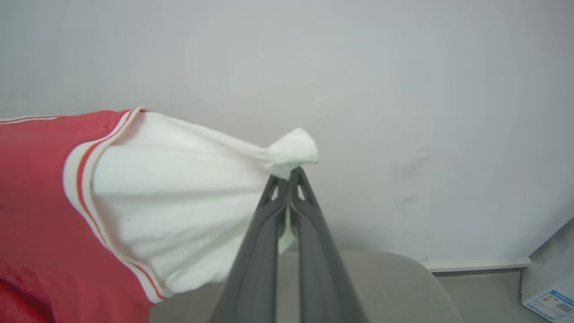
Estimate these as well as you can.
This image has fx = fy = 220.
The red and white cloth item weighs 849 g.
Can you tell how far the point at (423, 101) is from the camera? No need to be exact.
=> It's roughly 375 millimeters from the lens.
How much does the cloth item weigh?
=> 849 g
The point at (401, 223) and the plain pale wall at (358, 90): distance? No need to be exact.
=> The distance is about 371 millimeters.
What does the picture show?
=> A dark gripper holds up a red and white piece of cloth in front of a pale wall, with a rounded grey surface below.
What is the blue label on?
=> A white object at the lower right
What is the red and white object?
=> It is a piece of fabric that looks like a garment.
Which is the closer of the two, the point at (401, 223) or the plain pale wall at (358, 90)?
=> The plain pale wall at (358, 90) is closest.
